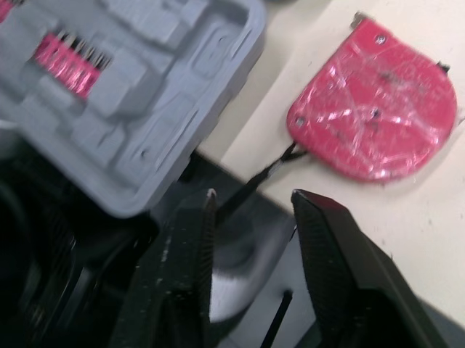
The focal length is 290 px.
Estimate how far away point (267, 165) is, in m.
0.141
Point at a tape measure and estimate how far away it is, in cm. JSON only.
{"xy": [378, 122], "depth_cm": 12.0}
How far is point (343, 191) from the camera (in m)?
0.132
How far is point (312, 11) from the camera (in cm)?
13.8
